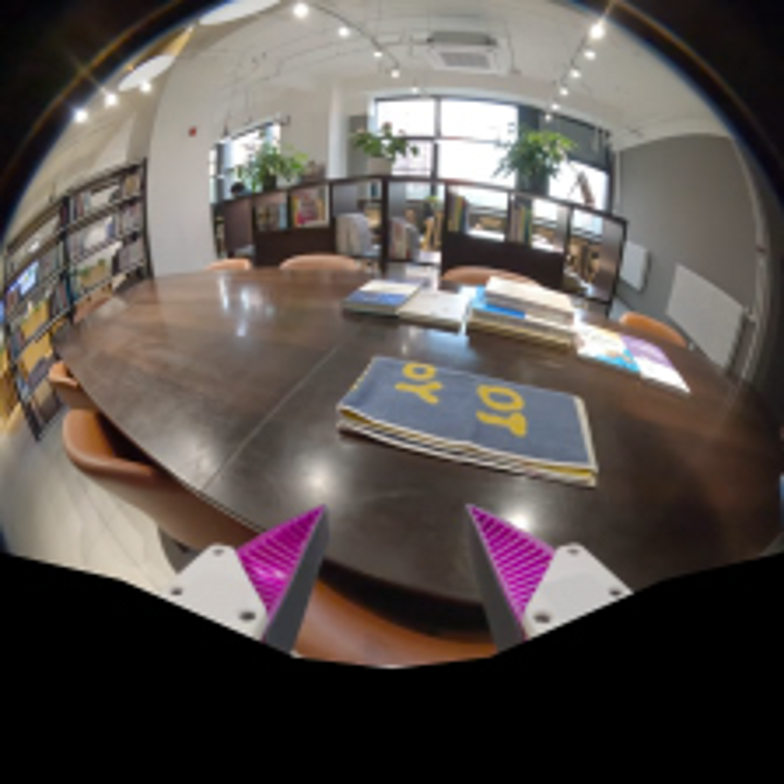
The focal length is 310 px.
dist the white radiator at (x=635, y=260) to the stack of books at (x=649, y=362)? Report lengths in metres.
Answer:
4.605
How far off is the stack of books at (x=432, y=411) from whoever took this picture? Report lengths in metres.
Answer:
0.437
